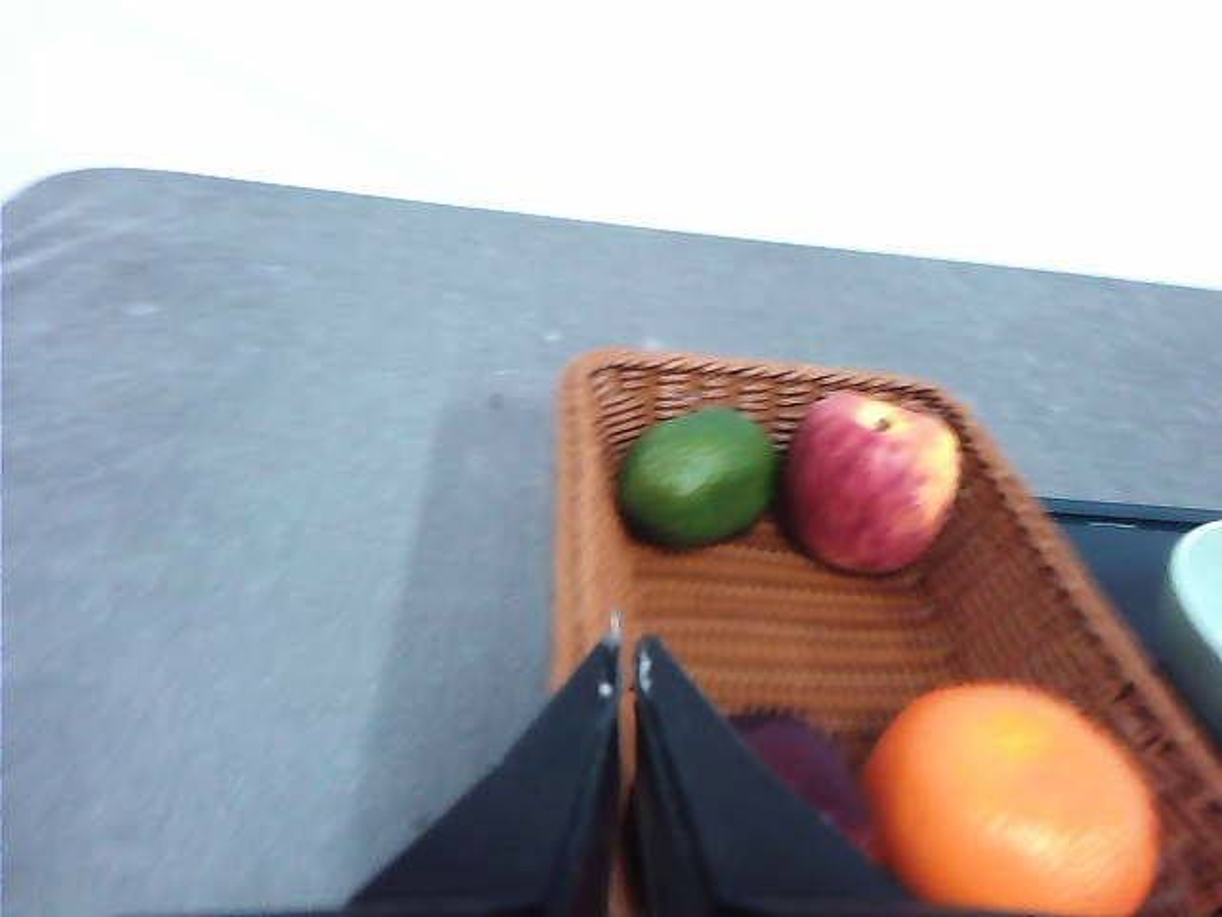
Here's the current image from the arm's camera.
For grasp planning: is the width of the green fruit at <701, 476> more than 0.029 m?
yes
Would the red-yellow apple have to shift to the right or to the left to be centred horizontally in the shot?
left
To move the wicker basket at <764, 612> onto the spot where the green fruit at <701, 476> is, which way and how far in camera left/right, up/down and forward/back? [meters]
0.027 m to the left, 0.056 m up, 0.007 m back
